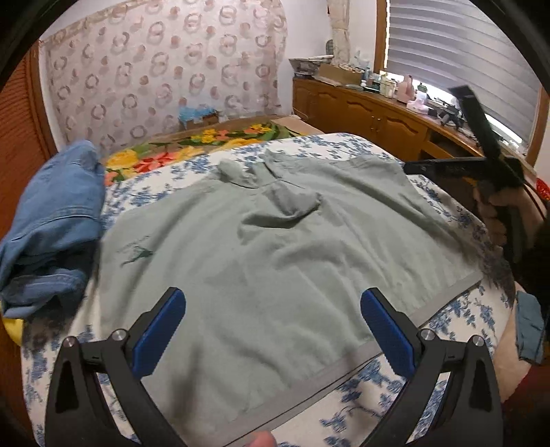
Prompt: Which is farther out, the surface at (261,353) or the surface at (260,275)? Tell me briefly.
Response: Probably the surface at (260,275).

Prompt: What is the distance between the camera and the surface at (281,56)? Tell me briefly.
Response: Close to 1585 millimeters.

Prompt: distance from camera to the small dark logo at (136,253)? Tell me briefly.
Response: 176 millimeters, roughly.

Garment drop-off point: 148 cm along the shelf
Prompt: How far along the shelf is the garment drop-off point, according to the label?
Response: 148 cm

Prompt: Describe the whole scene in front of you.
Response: A grey-green long-sleeved garment is spread out on a bed with a white and blue floral cover, and your two dark gripper fingers with blue pads reach in from the bottom. Some folded blue denim lies on the left, and a hand on the right holds a black device. Behind the bed are a patterned pale curtain, a wooden cabinet with items on top and a window with blinds.

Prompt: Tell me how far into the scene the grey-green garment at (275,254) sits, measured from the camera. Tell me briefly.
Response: 188 millimeters, roughly.

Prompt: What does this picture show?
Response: It shows a grey-green garment laid out on a floral bed cover, with your gripper in front and a person's hand holding a black device on the right.

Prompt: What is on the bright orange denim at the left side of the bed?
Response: The denim is blue, not orange.

